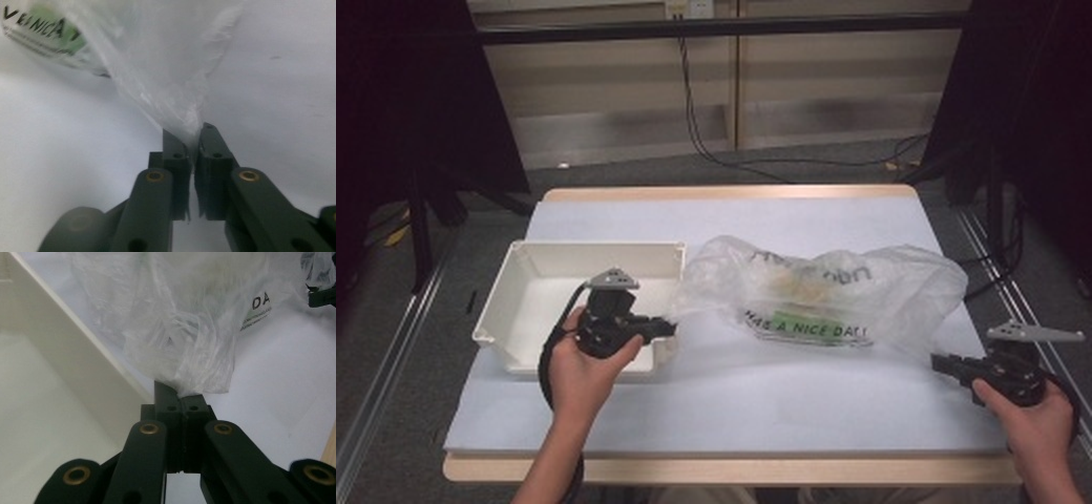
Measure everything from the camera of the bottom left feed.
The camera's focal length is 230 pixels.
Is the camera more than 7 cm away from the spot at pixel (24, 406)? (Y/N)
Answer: Y
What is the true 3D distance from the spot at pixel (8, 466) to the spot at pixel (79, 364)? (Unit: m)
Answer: Roughly 0.085 m
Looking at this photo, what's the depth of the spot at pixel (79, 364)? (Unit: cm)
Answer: Roughly 15.6 cm
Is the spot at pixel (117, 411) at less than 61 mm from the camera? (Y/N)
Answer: N
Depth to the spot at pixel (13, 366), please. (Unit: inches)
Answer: Roughly 7.3 in
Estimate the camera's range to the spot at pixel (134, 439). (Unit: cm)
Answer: Roughly 6.8 cm
